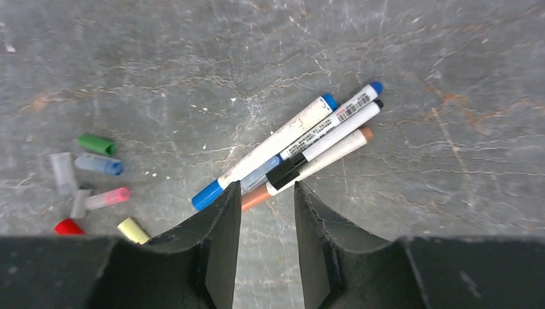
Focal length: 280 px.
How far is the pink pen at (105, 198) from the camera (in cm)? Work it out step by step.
Real span ≈ 4.4 cm
Edges: (85, 204), (129, 192)
Span in pixels = √((129 − 85)² + (204 − 192)²) = 46 px
Depth = focal length × real span / span in pixels = 280 × 4.4 / 46 = 26.8 cm
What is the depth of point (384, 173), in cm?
22.0
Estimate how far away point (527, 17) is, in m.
0.19
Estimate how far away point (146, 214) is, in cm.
25.9
